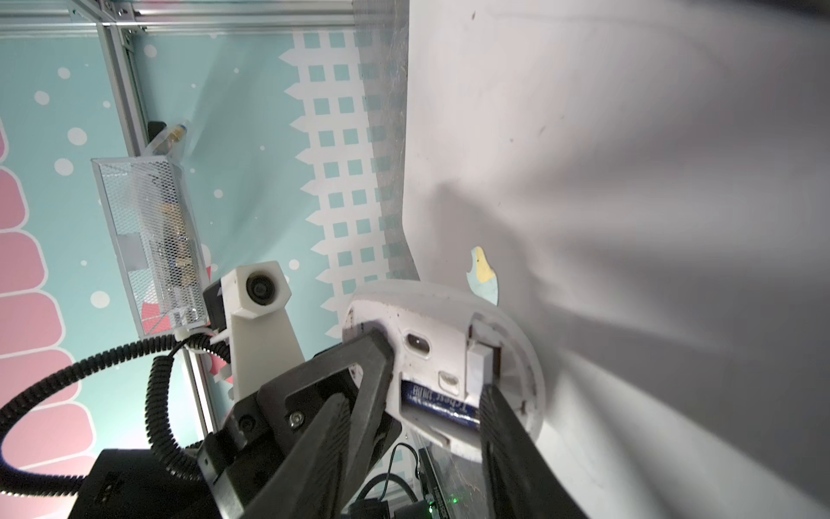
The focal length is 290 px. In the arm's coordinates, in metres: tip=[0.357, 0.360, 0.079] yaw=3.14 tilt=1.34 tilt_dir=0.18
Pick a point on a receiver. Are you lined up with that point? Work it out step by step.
Receiver: pixel (480, 366)
Spot straight below the gripper: (522, 389)
Offset right in the picture ≈ -0.007 m
Offset up in the picture ≈ 0.007 m
Picture right, in the arm's axes = (cos(yaw), sin(yaw)) = (cos(3.14), sin(3.14)) = (-1.000, 0.002)
Picture up, in the arm's axes = (-sin(yaw), cos(yaw)) = (-0.002, -1.000)
Move = offset right × picture right + offset up × picture up = -0.007 × (-1.000, 0.002) + 0.007 × (-0.002, -1.000) = (0.007, -0.007) m
Target = tip + move = (0.357, 0.360) + (0.007, -0.007) = (0.364, 0.353) m
Distance to move = √(0.007² + (-0.007)²) = 0.010 m
Lined up (within 0.02 m)? 0.010 < 0.02, so yes
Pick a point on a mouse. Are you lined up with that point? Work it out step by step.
Mouse: pixel (431, 323)
Spot straight below the gripper: (522, 389)
Offset right in the picture ≈ -0.026 m
Offset up in the picture ≈ 0.009 m
Picture right, in the arm's axes = (cos(yaw), sin(yaw)) = (cos(3.14), sin(3.14)) = (-1.000, 0.002)
Picture up, in the arm's axes = (-sin(yaw), cos(yaw)) = (-0.002, -1.000)
Move = offset right × picture right + offset up × picture up = -0.026 × (-1.000, 0.002) + 0.009 × (-0.002, -1.000) = (0.026, -0.009) m
Target = tip + move = (0.357, 0.360) + (0.026, -0.009) = (0.383, 0.351) m
Distance to move = √(0.026² + (-0.009)²) = 0.028 m
Lined up (within 0.02 m)? 0.028 ≥ 0.02, so no
